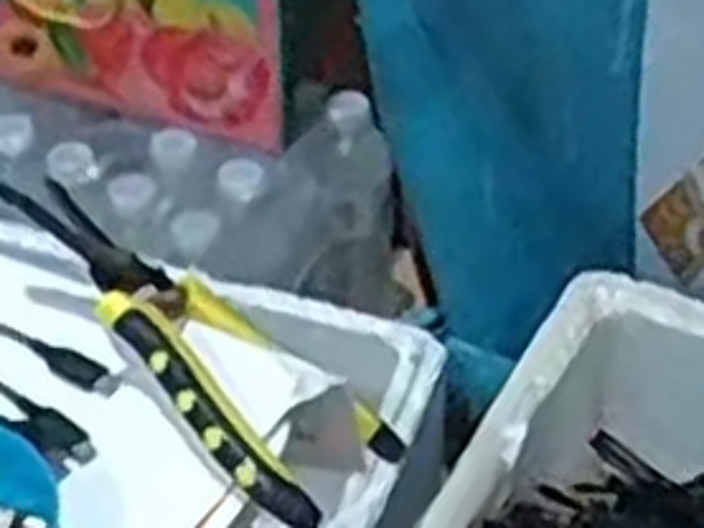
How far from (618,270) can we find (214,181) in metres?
0.296

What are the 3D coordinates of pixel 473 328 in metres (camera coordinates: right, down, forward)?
(0.078, 0.041, 1.024)

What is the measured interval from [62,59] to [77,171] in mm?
85

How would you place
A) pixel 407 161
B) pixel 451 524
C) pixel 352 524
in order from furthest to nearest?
pixel 407 161 > pixel 352 524 > pixel 451 524

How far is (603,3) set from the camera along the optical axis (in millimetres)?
821

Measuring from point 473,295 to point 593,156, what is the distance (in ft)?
0.491

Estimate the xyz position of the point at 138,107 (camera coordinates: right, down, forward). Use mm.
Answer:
(-145, -108, 1127)

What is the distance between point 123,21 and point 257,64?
100 mm

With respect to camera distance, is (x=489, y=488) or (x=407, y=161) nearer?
(x=489, y=488)

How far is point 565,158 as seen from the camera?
3.019 feet

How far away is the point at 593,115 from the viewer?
2.907 ft

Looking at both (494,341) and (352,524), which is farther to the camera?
(494,341)

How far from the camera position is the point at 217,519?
1.672ft

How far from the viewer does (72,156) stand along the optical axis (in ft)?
3.616

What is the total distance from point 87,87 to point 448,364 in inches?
12.99

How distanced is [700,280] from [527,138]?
13.4 centimetres

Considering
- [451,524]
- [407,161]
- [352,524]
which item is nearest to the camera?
[451,524]

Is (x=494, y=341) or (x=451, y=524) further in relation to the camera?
(x=494, y=341)

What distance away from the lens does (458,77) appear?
0.914m

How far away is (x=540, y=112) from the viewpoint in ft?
2.967

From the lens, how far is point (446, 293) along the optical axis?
3.360ft

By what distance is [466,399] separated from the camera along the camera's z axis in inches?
40.40

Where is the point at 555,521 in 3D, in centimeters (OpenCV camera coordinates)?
(9.9, 12.5, 78.1)
